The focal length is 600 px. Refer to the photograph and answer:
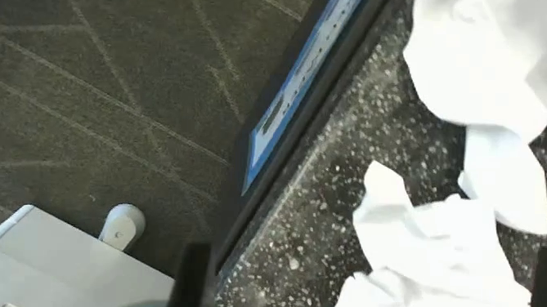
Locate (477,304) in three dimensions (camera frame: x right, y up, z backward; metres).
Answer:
(0.084, -0.063, -0.248)

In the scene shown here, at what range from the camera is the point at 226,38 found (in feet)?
3.63

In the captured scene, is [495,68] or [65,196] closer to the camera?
[495,68]

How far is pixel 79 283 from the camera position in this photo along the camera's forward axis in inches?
39.04

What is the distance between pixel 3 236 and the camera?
3.280 ft

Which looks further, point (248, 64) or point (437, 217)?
point (248, 64)

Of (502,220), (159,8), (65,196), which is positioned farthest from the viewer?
(65,196)

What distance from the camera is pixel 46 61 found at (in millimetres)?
1117

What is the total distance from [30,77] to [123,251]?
376 millimetres

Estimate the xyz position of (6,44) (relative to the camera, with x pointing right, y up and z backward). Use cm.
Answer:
(-49.4, 20.1, -110.7)

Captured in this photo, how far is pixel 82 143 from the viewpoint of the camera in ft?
3.80

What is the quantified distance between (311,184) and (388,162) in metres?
0.04

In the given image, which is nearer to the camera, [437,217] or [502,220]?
[437,217]

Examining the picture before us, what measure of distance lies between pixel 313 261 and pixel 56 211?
1012 millimetres

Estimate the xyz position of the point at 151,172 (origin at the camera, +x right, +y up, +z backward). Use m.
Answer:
(-0.240, -0.038, -1.174)

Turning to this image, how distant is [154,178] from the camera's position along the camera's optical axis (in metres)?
1.18

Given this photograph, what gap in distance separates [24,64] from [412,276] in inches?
40.96

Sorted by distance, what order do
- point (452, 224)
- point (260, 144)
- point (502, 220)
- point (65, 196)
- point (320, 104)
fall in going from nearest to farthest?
point (452, 224)
point (502, 220)
point (320, 104)
point (260, 144)
point (65, 196)

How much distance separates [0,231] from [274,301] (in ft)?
2.80

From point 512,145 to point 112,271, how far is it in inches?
37.05

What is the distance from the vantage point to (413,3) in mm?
265

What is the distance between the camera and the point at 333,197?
28.7cm

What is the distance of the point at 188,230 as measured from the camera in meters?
1.21
